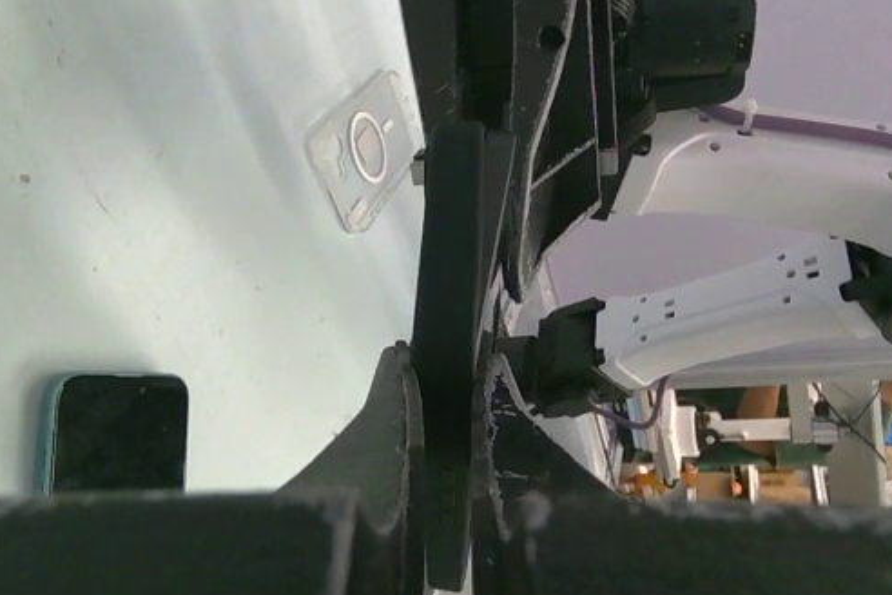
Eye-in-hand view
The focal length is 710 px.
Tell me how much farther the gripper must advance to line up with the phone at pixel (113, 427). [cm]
6.1 cm.
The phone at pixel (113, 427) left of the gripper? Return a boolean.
True
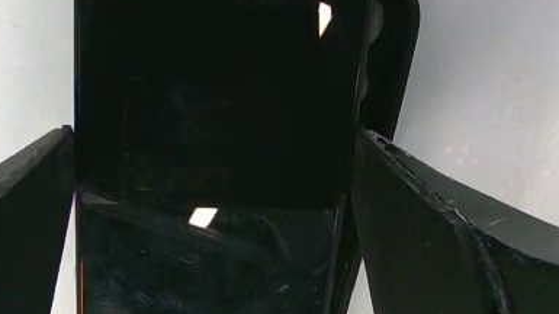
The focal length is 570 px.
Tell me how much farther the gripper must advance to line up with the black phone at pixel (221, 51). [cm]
1.1 cm.
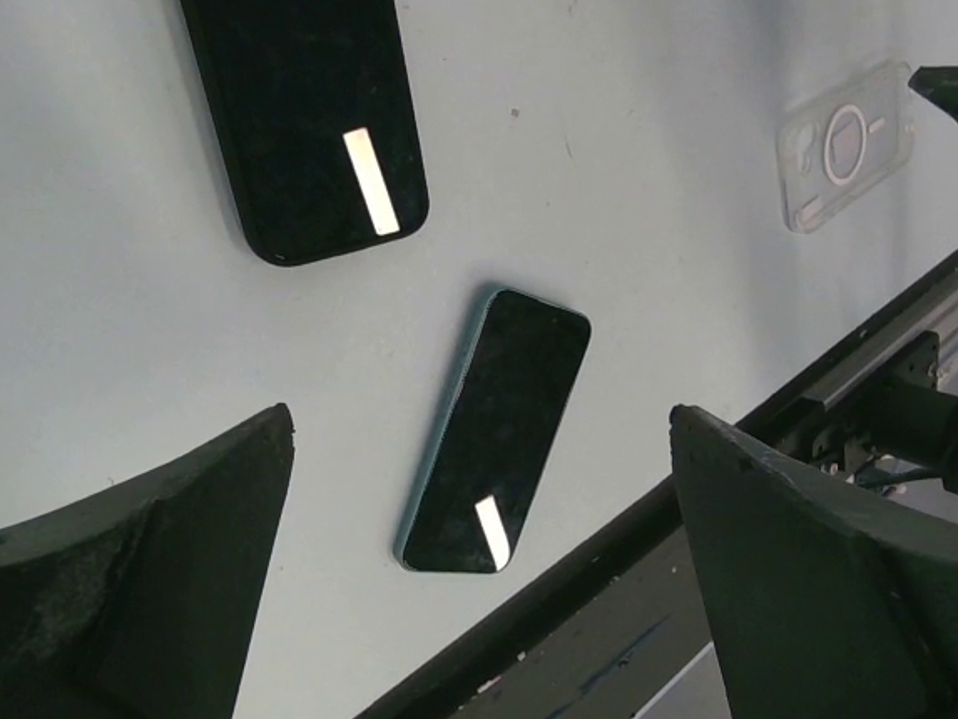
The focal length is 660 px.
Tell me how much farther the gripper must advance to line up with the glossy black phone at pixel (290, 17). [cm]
15.4 cm.
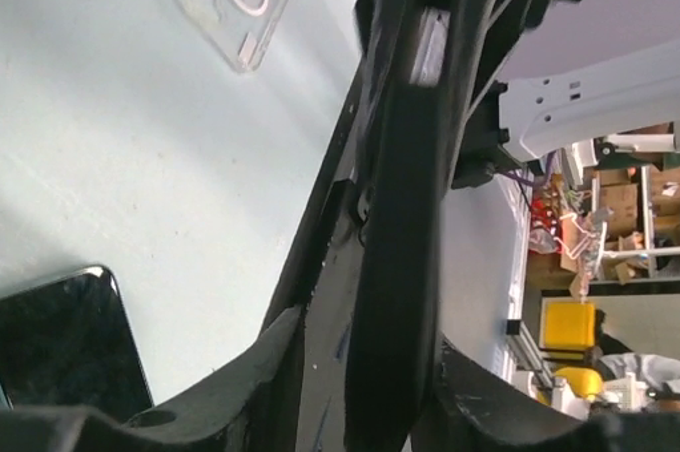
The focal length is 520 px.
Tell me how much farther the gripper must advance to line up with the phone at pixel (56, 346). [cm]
5.0 cm.
